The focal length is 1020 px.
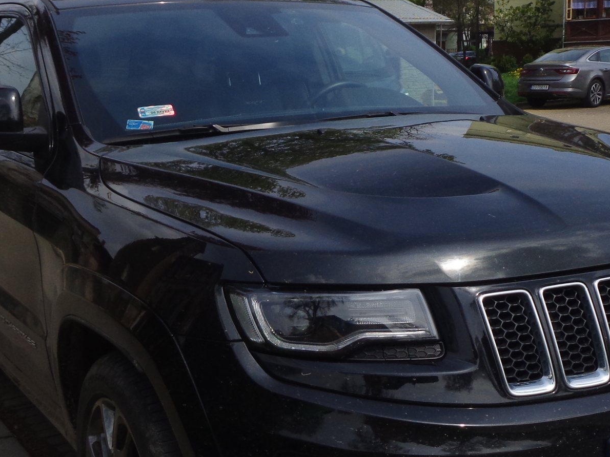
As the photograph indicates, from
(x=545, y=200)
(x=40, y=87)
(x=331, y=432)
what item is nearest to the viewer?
(x=331, y=432)

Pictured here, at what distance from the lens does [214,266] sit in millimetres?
2321

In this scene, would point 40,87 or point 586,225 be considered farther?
point 40,87

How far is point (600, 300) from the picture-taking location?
2325mm

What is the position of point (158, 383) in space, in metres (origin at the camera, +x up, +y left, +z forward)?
(-0.37, 0.35, 2.43)

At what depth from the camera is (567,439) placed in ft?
7.20

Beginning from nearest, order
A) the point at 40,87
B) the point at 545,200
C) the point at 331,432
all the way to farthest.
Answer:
1. the point at 331,432
2. the point at 545,200
3. the point at 40,87

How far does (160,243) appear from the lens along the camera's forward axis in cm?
251

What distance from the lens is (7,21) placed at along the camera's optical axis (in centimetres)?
418

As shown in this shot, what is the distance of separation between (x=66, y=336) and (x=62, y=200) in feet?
1.35

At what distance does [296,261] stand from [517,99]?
29.6m

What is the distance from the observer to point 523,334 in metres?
2.24

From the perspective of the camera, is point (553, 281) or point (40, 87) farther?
point (40, 87)

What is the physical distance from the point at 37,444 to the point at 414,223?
2799mm

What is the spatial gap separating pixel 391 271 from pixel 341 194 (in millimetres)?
368

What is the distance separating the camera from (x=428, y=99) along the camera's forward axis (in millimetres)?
3882

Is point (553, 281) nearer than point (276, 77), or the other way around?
point (553, 281)

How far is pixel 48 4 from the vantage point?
3807 millimetres

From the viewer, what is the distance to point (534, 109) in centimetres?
2708

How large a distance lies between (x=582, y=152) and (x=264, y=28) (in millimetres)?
1430

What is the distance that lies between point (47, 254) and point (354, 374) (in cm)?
137

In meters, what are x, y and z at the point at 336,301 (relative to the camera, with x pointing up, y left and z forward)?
(-0.16, -0.07, 2.21)

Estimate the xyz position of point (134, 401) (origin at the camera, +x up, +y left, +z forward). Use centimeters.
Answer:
(-44, 43, 257)
